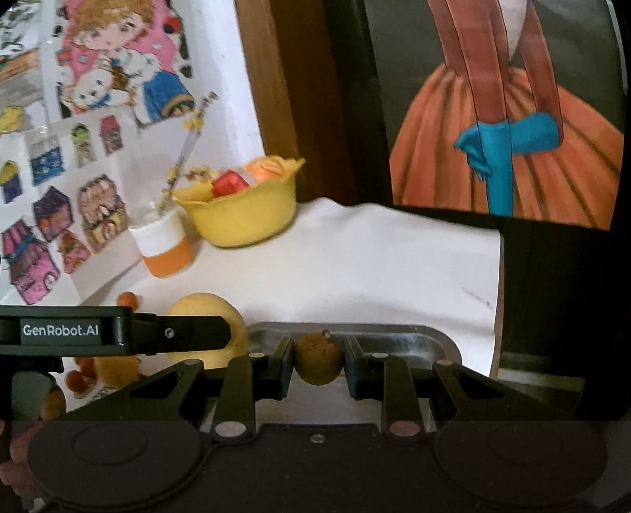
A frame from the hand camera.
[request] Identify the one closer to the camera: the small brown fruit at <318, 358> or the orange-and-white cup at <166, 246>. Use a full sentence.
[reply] Checking the small brown fruit at <318, 358> against the orange-and-white cup at <166, 246>, the one with less depth is the small brown fruit.
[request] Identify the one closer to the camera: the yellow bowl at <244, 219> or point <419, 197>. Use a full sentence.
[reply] Checking the yellow bowl at <244, 219> against point <419, 197>, the one with less depth is the yellow bowl at <244, 219>.
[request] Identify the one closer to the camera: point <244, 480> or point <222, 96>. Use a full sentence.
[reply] Checking point <244, 480> against point <222, 96>, the one with less depth is point <244, 480>.
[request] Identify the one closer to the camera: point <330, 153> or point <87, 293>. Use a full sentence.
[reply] Checking point <330, 153> against point <87, 293>, the one with less depth is point <87, 293>.
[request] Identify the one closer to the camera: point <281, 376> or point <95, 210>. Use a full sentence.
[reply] Checking point <281, 376> against point <95, 210>, the one with less depth is point <281, 376>.
